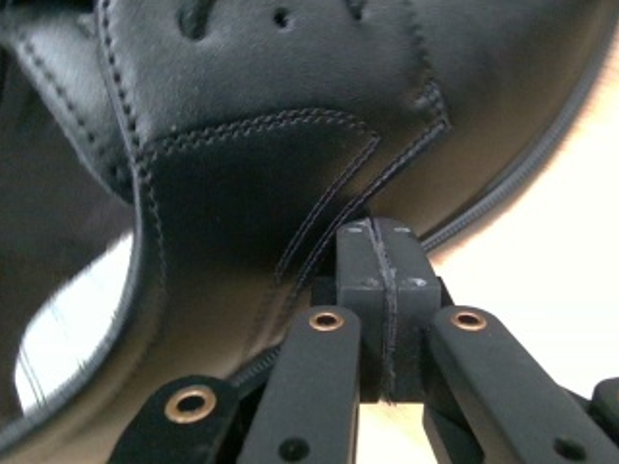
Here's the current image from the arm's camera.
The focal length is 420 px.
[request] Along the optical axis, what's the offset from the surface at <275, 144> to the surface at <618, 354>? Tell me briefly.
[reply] Roughly 27mm.
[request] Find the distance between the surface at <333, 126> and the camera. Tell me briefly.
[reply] Roughly 91mm.
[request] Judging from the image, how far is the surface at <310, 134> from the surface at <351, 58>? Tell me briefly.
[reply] Roughly 18mm.
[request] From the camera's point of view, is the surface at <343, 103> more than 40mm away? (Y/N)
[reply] Y
